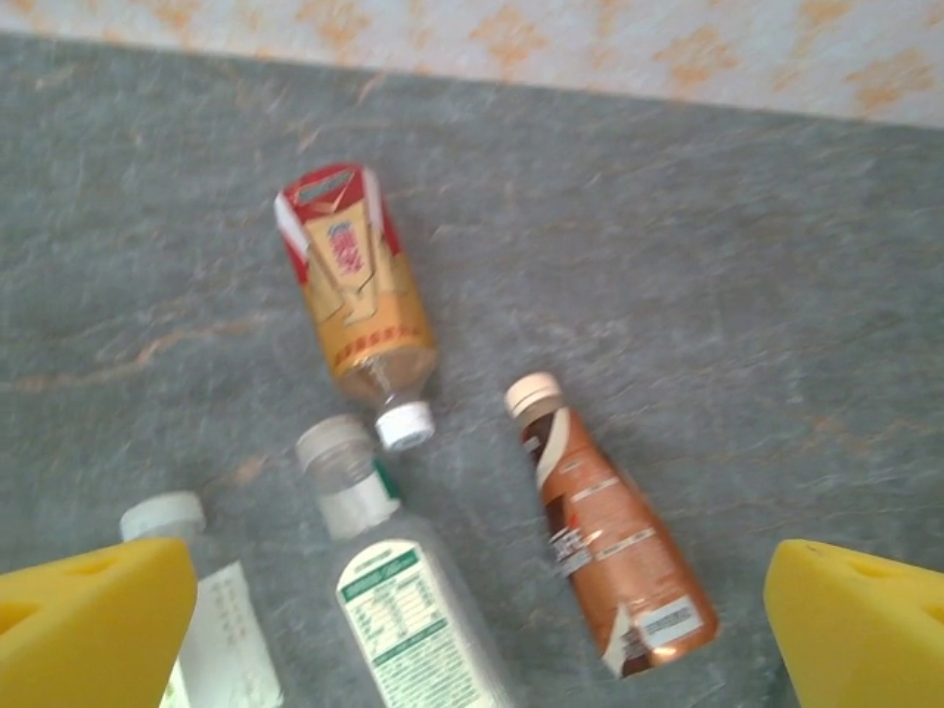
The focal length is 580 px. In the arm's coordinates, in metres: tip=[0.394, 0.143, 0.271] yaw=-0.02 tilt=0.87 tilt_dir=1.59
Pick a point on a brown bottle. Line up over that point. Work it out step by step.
Brown bottle: pixel (643, 604)
Where the gripper would land: (495, 591)
Error right in the picture ≈ 0.069 m
Error up in the picture ≈ -0.006 m
Picture right, in the arm's axes = (cos(yaw), sin(yaw)) = (cos(-0.02), sin(-0.02)) = (1.000, -0.020)
Picture up, in the arm's axes = (-sin(yaw), cos(yaw)) = (0.020, 1.000)
Move = error right × picture right + error up × picture up = 0.069 × (1.000, -0.020) + (-0.006) × (0.020, 1.000) = (0.069, -0.007) m
Goal = tip + move = (0.394, 0.143) + (0.069, -0.007) = (0.463, 0.136) m
Distance to move = √(0.069² + (-0.007)²) = 0.069 m
Lined up before moving (within 0.02 m)? 0.069 ≥ 0.02, so no
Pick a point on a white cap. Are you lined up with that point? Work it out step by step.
White cap: pixel (404, 427)
Where the gripper would land: (495, 591)
Error right in the picture ≈ -0.050 m
Error up in the picture ≈ 0.084 m
Picture right, in the arm's axes = (cos(yaw), sin(yaw)) = (cos(-0.02), sin(-0.02)) = (1.000, -0.020)
Picture up, in the arm's axes = (-sin(yaw), cos(yaw)) = (0.020, 1.000)
Move = error right × picture right + error up × picture up = -0.050 × (1.000, -0.020) + 0.084 × (0.020, 1.000) = (-0.048, 0.085) m
Goal = tip + move = (0.394, 0.143) + (-0.048, 0.085) = (0.346, 0.228) m
Distance to move = √((-0.048)² + 0.085²) = 0.098 m
Lined up (within 0.02 m)? 0.098 ≥ 0.02, so no
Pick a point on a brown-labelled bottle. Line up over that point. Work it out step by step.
Brown-labelled bottle: pixel (339, 235)
Where the gripper would land: (495, 591)
Error right in the picture ≈ -0.092 m
Error up in the picture ≈ 0.198 m
Picture right, in the arm's axes = (cos(yaw), sin(yaw)) = (cos(-0.02), sin(-0.02)) = (1.000, -0.020)
Picture up, in the arm's axes = (-sin(yaw), cos(yaw)) = (0.020, 1.000)
Move = error right × picture right + error up × picture up = -0.092 × (1.000, -0.020) + 0.198 × (0.020, 1.000) = (-0.088, 0.200) m
Goal = tip + move = (0.394, 0.143) + (-0.088, 0.200) = (0.306, 0.343) m
Distance to move = √((-0.088)² + 0.200²) = 0.219 m
Lined up before moving (within 0.02 m)? 0.219 ≥ 0.02, so no
